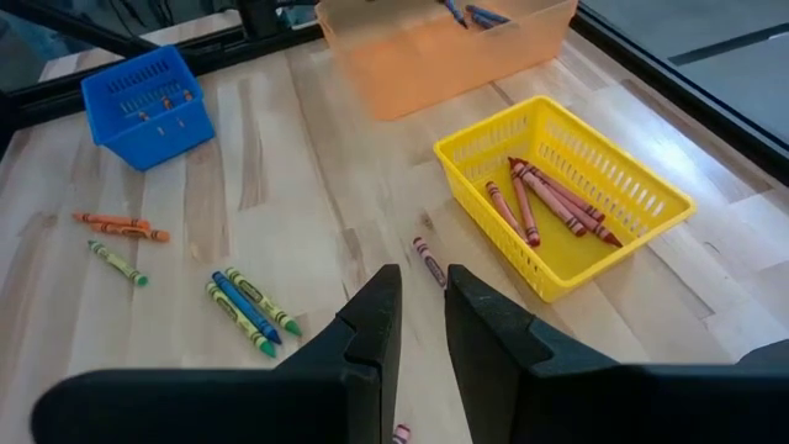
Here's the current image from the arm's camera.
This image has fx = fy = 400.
Could you tell me how far to the left or right the yellow bin at (x=533, y=131) is from the fingers?

11.4 centimeters right

Could you tell me how far to the left or right the orange crayon at (x=157, y=234) is from the fingers?

23.1 centimeters left

Could you tell me how far to the left or right the green crayon at (x=114, y=259) is from the fingers?

26.3 centimeters left

camera to the orange crayon at (x=157, y=234) distance pls

37.4 centimeters

How far does the hand need to go straight ahead to be even with the green crayon at (x=114, y=259)?

22.9 centimeters

How far ahead of the fingertips is the yellow bin at (x=533, y=131), measured along the gripper's pointing direction?

26.4 centimeters

